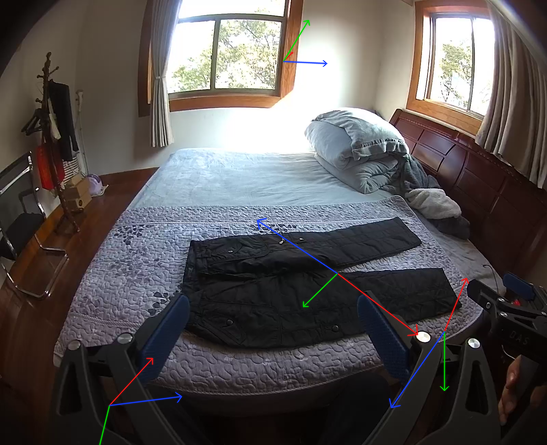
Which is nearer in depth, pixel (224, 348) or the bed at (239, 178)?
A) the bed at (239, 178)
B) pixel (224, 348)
B

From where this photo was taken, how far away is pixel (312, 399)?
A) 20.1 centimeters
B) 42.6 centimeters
B

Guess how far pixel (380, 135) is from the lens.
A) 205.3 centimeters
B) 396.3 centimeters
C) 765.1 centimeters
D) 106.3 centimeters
D

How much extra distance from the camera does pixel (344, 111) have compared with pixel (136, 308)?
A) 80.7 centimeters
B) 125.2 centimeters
A

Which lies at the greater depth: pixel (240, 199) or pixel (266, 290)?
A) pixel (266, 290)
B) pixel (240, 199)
B

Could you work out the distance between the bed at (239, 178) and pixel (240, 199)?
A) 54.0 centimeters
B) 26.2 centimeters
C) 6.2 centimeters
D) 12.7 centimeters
B

